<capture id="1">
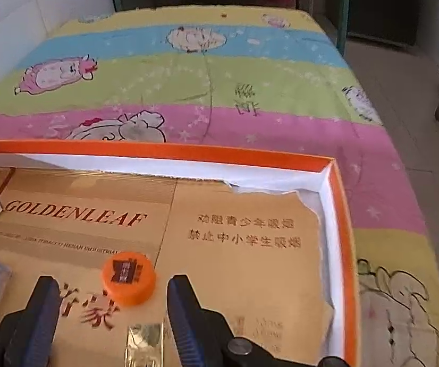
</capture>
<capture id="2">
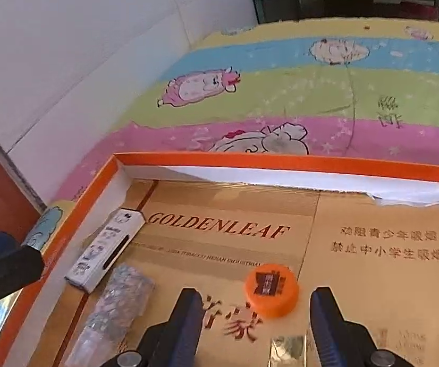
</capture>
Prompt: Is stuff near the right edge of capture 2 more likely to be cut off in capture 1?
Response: no

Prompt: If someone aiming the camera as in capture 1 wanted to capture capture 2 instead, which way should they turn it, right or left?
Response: left

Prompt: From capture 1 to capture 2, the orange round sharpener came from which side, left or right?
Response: left

